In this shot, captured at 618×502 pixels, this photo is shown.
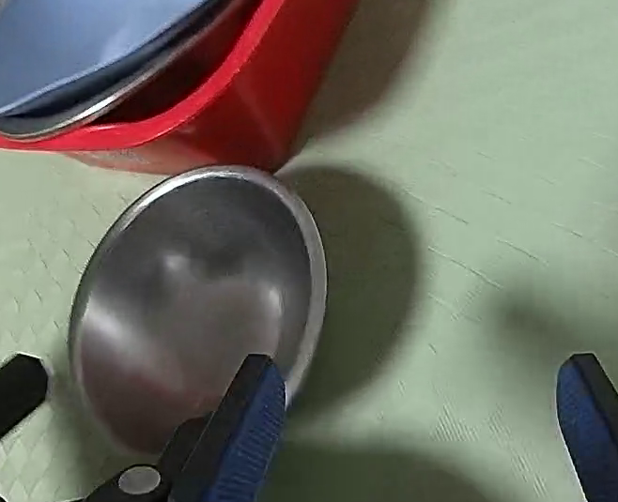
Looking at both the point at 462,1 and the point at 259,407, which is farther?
the point at 462,1

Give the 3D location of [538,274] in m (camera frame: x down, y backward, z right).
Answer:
(0.009, -0.189, 0.078)

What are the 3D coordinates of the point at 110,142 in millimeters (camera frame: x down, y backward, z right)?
(-38, -199, -73)

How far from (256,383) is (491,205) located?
134mm

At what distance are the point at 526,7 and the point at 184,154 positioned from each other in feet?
0.547

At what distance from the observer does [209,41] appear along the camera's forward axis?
0.203 m

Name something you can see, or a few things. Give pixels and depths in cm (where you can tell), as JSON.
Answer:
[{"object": "steel dish", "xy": [198, 289], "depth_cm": 23.6}, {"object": "red bin", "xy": [297, 13]}, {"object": "round green mat", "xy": [569, 126], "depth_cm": 20.6}]

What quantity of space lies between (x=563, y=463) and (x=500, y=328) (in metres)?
0.051

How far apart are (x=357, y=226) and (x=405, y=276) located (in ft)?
0.100

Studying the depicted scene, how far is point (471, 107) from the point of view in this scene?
0.748ft

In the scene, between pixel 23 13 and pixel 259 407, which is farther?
pixel 23 13

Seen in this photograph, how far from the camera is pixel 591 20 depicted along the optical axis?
0.221 metres

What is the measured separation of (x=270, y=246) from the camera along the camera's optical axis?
0.217 m

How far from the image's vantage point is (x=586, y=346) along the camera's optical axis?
17.1 cm

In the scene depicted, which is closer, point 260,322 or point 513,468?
point 513,468

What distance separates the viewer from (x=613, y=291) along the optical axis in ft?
0.571

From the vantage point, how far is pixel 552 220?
0.636ft

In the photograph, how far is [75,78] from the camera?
0.653 feet
